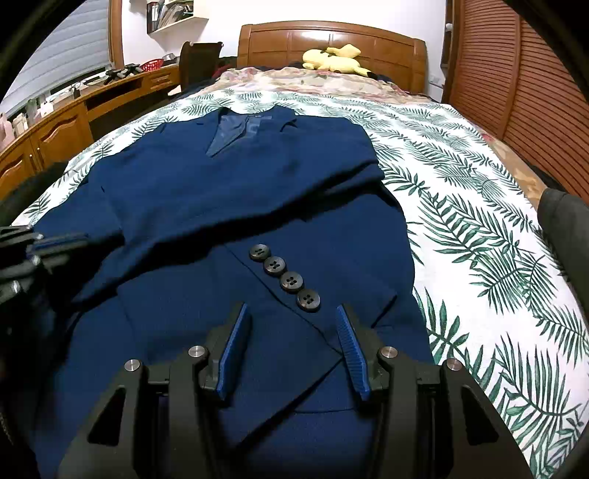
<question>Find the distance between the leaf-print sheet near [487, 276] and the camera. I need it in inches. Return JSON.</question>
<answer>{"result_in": 5.1}</answer>
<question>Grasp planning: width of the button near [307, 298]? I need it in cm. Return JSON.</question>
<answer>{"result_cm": 1.1}</answer>
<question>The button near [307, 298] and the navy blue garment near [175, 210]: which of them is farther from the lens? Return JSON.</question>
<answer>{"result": "navy blue garment"}</answer>
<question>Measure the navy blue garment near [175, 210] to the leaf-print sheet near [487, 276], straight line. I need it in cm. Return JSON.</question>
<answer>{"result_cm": 24.2}</answer>
